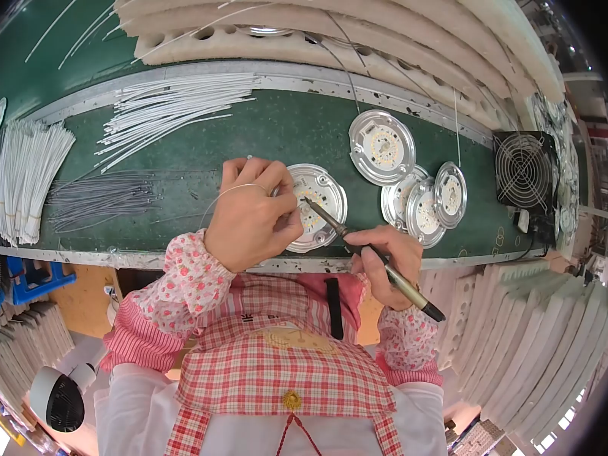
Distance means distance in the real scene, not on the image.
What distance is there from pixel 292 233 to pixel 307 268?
76 millimetres

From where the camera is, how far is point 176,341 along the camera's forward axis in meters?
0.215

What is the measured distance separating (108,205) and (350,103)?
1.157ft

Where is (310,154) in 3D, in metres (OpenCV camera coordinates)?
(0.009, -0.092, 0.280)

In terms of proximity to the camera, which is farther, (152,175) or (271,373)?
(152,175)

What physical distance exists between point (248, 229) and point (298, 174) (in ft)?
0.344

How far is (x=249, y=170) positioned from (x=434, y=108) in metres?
0.318

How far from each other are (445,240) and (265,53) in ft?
1.290

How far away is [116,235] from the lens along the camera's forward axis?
0.238m

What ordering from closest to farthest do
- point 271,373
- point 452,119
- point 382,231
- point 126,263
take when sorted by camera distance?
point 271,373 < point 382,231 < point 126,263 < point 452,119

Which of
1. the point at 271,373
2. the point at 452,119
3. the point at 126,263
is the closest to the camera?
the point at 271,373

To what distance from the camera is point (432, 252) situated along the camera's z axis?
345 mm

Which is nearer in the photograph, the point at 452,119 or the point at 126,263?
the point at 126,263

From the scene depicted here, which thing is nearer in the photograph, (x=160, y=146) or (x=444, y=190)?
(x=160, y=146)

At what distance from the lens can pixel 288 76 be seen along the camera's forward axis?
25.5 cm

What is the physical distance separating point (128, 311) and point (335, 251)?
283 millimetres

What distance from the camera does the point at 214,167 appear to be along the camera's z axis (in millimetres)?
257

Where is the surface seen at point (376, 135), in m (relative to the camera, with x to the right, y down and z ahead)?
(0.100, -0.126, 0.289)

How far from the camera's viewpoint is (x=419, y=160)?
1.036 ft

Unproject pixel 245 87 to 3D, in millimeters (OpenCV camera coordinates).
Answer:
(-69, -175, 246)

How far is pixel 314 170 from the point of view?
281 mm

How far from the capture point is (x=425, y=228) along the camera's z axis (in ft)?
1.068

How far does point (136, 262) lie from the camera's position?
9.73 inches
